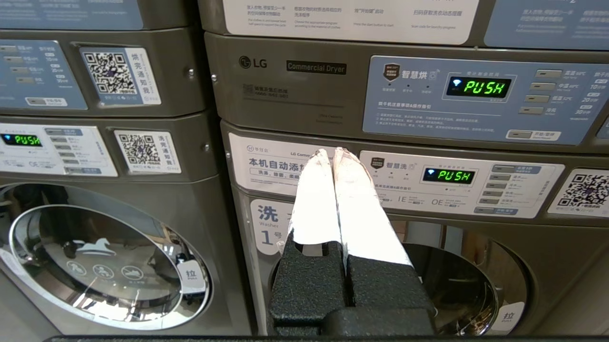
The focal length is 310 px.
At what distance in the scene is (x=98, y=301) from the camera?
33.81 inches

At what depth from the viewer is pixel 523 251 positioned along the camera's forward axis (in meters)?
0.543

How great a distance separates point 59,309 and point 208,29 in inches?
38.53

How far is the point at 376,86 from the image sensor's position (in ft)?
1.279

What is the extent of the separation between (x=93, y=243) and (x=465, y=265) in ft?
2.671

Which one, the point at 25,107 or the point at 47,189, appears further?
the point at 47,189

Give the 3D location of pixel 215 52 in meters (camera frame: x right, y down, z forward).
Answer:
(-0.121, -0.161, 0.419)

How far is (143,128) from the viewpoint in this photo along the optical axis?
51.3 centimetres

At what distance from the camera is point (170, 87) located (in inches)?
18.57

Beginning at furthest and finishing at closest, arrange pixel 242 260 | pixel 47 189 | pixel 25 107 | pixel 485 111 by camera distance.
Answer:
pixel 242 260 → pixel 47 189 → pixel 25 107 → pixel 485 111

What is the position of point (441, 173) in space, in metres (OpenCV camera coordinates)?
(0.200, 0.004, 0.455)

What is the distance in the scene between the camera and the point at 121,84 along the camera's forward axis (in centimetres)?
46.9

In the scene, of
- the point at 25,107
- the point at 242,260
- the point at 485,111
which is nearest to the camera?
the point at 485,111

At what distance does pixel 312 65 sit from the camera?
39.0 cm

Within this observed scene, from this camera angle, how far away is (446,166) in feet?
1.463

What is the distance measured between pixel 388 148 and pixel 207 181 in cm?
34.5

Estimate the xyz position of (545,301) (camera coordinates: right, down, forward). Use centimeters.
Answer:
(48.6, 26.5, 62.5)

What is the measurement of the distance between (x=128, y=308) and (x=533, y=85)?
103.5 centimetres

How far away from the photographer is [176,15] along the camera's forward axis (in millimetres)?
426

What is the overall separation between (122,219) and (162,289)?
0.841 ft

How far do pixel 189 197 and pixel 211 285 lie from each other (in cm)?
29.4

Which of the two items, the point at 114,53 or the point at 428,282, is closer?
the point at 114,53

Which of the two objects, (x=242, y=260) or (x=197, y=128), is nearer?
(x=197, y=128)
